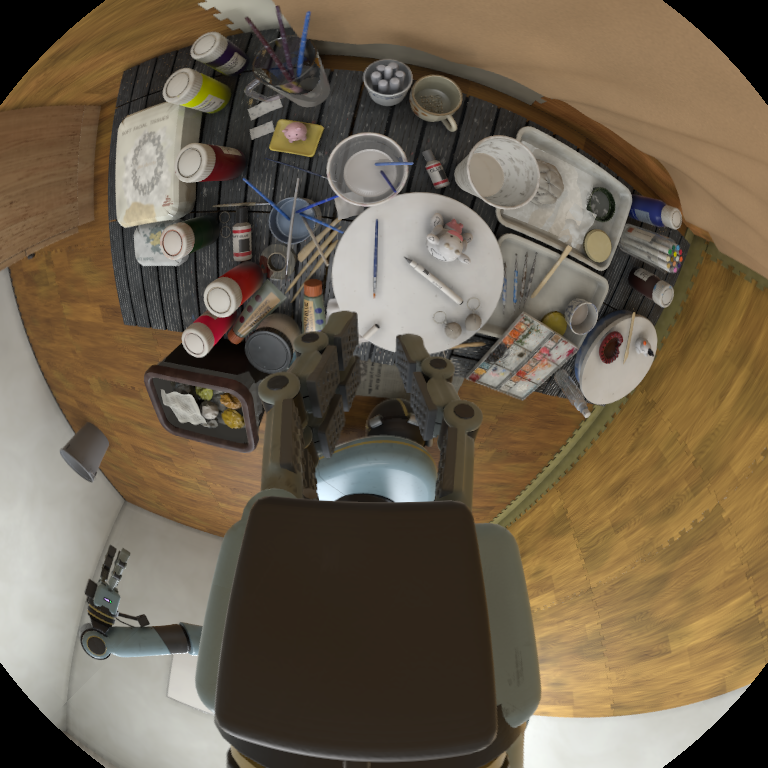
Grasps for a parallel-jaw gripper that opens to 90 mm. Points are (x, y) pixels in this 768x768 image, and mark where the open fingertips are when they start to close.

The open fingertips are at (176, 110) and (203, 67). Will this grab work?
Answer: Yes

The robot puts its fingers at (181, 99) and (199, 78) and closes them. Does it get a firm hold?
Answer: No

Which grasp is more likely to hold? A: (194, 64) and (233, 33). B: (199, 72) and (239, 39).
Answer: A

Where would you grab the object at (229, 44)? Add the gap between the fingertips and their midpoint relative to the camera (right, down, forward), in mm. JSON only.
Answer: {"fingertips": [[199, 67], [231, 35]], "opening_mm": 73, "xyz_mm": [-256, -504, 153]}

